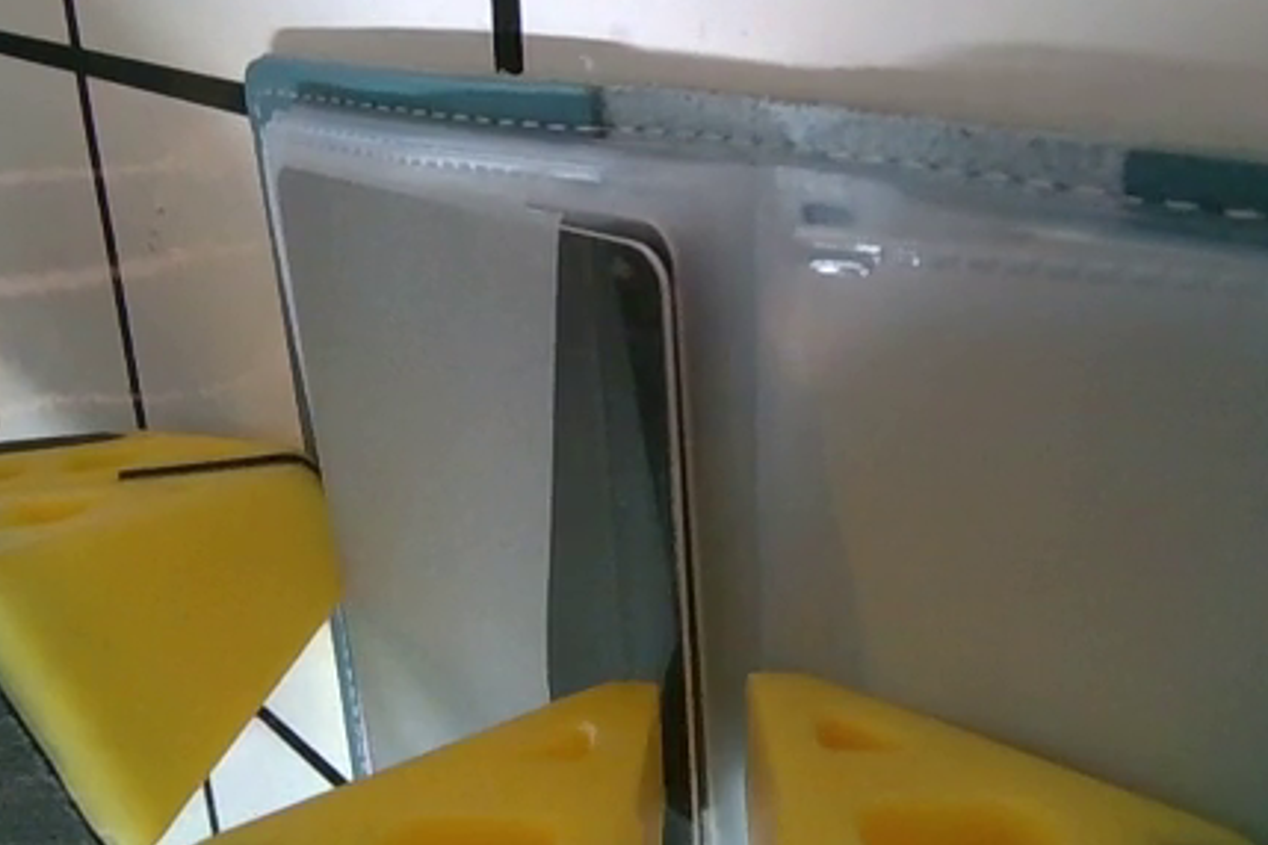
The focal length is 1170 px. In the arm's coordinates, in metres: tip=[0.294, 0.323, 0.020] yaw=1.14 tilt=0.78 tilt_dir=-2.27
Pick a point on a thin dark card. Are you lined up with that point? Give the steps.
Thin dark card: pixel (613, 474)
Spot straight below the gripper: (710, 736)
Gap right in the picture: about -0.009 m
Gap up in the picture: about 0.020 m
Picture right, in the arm's axes = (cos(yaw), sin(yaw)) = (cos(1.14), sin(1.14)) = (0.418, 0.909)
Picture up, in the arm's axes = (-sin(yaw), cos(yaw)) = (-0.909, 0.418)
Move = gap right * picture right + gap up * picture up = -0.009 * (0.418, 0.909) + 0.020 * (-0.909, 0.418) = (-0.022, 0.000) m
Target = tip + move = (0.294, 0.323) + (-0.022, 0.000) = (0.272, 0.323) m
Length of the move = sqrt((-0.022)^2 + 0.000^2) = 0.022 m
Lined up (within 0.02 m)? 0.022 >= 0.02, so no
